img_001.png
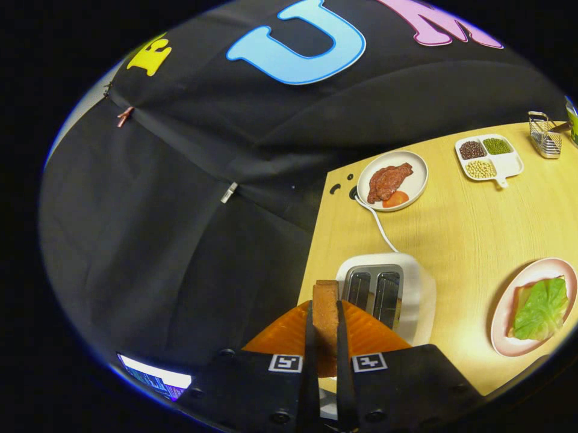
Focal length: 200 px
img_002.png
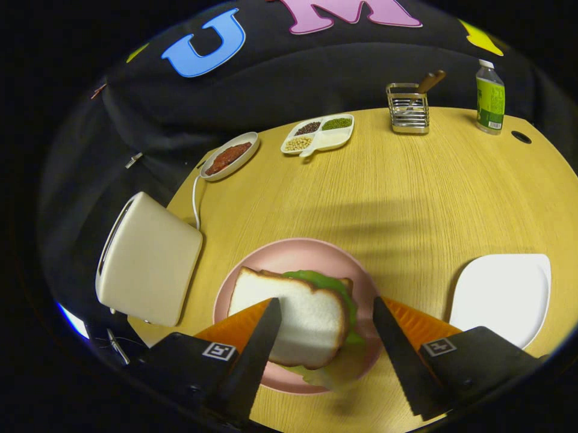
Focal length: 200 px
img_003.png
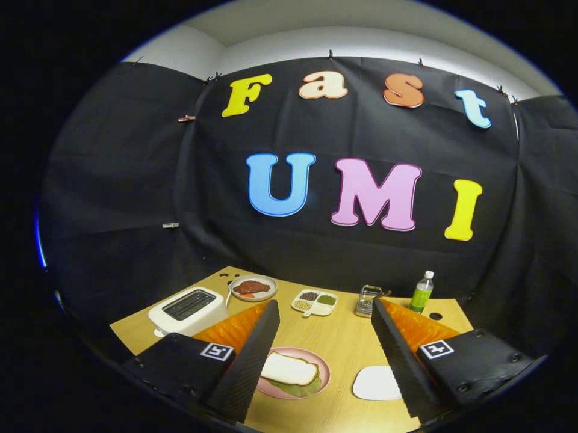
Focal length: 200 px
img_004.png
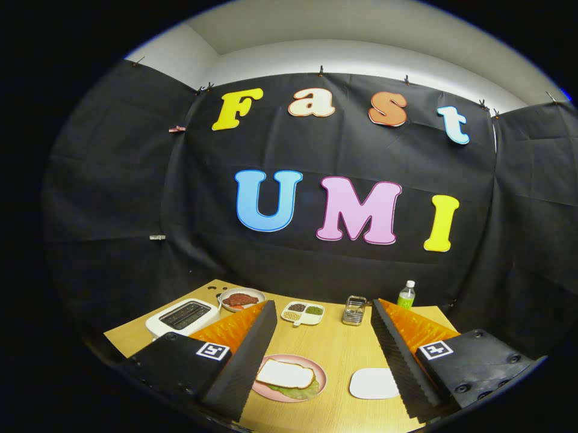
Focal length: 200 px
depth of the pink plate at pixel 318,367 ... 33.8 centimetres
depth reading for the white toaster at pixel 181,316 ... 38.6 centimetres
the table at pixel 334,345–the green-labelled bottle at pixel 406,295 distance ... 32.3 centimetres
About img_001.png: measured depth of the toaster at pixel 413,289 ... 17.1 centimetres
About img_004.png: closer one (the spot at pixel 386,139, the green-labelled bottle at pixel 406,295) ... the green-labelled bottle at pixel 406,295
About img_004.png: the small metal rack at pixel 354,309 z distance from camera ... 61.9 centimetres
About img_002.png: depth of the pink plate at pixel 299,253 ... 22.7 centimetres
